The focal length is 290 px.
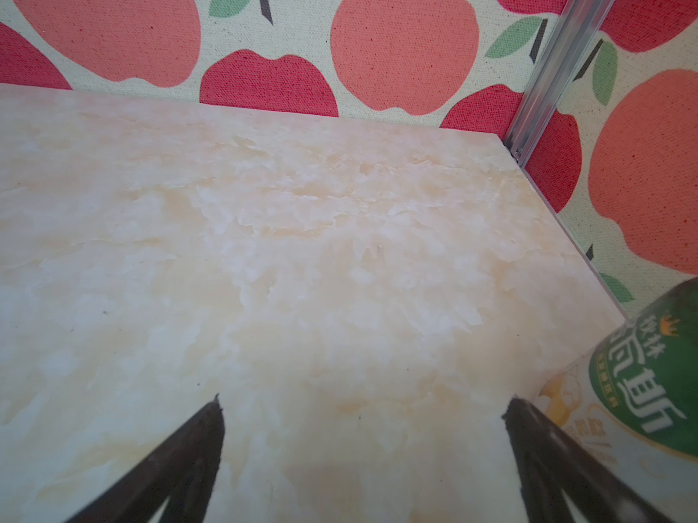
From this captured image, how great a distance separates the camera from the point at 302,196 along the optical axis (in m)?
0.27

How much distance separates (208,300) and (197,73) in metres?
0.32

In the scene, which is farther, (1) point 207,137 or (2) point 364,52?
(2) point 364,52

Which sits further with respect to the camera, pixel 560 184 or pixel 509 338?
pixel 560 184

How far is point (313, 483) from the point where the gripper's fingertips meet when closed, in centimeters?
7.1

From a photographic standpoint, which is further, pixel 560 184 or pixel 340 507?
pixel 560 184

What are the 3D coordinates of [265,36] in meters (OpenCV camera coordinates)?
(-0.101, -0.256, 0.350)

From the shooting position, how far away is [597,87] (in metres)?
0.31

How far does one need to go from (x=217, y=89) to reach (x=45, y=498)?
0.40m

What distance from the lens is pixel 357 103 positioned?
1.322ft

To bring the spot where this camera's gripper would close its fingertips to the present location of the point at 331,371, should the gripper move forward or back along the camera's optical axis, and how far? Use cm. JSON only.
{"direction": "forward", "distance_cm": 7.8}

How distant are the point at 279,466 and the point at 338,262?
12.4 cm

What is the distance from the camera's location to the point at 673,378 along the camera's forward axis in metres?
0.09

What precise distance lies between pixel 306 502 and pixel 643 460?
0.441ft

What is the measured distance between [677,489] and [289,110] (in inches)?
18.01

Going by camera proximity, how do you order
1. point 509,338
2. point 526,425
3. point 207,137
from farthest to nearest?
1. point 207,137
2. point 509,338
3. point 526,425

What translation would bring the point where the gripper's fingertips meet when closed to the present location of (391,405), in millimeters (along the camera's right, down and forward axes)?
(20, 28, 69)

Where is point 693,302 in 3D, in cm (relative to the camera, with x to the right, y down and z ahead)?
(11.5, 1.3, 9.2)

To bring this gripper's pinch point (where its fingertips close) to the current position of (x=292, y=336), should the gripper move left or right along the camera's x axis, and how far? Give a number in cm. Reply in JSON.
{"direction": "left", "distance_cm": 3.9}

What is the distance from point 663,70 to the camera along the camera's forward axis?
247 mm

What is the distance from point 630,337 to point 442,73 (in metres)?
0.38

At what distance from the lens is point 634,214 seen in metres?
0.27

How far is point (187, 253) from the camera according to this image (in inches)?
8.59

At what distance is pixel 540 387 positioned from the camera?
0.582ft

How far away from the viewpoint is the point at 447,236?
0.26m

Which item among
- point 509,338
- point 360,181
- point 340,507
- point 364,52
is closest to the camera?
point 340,507

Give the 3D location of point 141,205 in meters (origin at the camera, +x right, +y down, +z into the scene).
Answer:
(-0.166, -0.043, 0.245)
